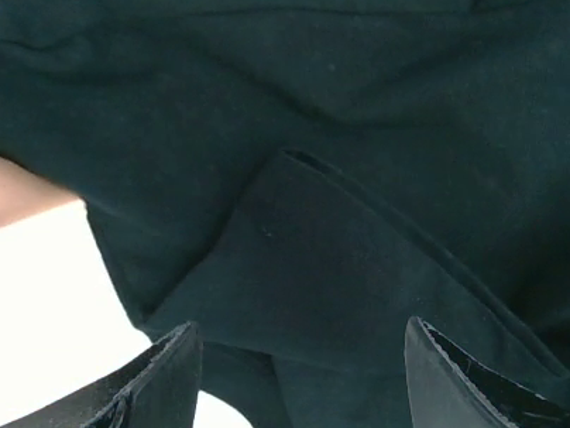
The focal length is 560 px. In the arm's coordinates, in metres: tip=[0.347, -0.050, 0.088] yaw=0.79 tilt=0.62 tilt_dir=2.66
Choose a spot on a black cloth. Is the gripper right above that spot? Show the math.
Black cloth: pixel (335, 133)
Spot straight below the gripper: (330, 282)
Gap right in the picture ≈ 0.001 m
Gap up in the picture ≈ 0.050 m
Picture right, in the arm's axes = (cos(yaw), sin(yaw)) = (cos(0.79), sin(0.79)) = (0.704, 0.710)
Picture up, in the arm's axes = (-sin(yaw), cos(yaw)) = (-0.710, 0.704)
Move = gap right × picture right + gap up × picture up = 0.001 × (0.704, 0.710) + 0.050 × (-0.710, 0.704) = (-0.035, 0.036) m
Target = tip + move = (0.347, -0.050) + (-0.035, 0.036) = (0.312, -0.014) m
Length of the move = √((-0.035)² + 0.036²) = 0.050 m
Lined up (within 0.02 m)? 0.050 ≥ 0.02, so no
